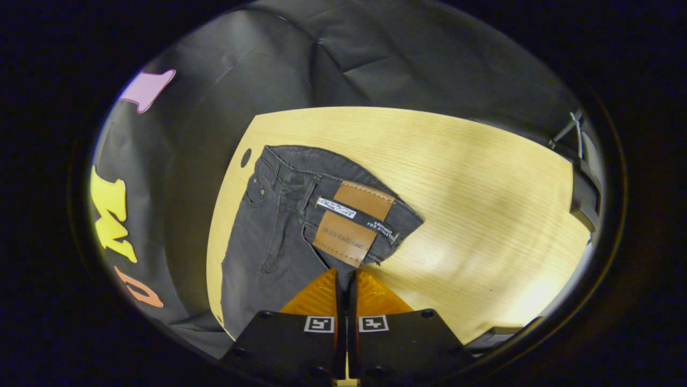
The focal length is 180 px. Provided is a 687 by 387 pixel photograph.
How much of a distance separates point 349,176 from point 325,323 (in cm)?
15.6

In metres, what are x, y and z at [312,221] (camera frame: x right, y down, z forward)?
(-0.037, 0.031, 0.191)

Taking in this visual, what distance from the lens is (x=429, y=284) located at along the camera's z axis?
0.12 m

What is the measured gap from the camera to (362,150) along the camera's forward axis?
0.19 meters

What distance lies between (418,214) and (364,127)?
13.6 cm

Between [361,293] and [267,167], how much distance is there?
260mm

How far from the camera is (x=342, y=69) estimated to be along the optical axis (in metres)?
0.53

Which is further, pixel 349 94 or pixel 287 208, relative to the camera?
pixel 349 94

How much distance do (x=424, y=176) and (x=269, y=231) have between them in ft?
0.73

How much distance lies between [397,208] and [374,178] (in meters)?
0.04

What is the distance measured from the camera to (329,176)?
0.640 ft

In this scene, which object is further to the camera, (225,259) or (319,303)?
(225,259)

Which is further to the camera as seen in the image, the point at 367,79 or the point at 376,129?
the point at 367,79

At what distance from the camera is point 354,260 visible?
15.2 centimetres

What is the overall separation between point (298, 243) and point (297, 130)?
218 millimetres

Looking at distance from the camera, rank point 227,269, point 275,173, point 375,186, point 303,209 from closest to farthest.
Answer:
point 375,186 → point 303,209 → point 275,173 → point 227,269

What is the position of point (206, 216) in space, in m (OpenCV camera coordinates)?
(-0.480, 0.073, 0.453)

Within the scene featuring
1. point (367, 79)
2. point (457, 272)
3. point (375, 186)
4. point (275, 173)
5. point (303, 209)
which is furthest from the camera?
point (367, 79)

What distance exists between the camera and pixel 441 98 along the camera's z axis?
2.046ft

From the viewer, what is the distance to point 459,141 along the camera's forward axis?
0.440 ft

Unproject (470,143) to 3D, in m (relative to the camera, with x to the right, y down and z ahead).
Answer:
(0.123, -0.061, 0.127)

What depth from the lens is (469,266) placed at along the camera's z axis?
107 millimetres

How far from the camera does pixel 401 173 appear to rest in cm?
16.2
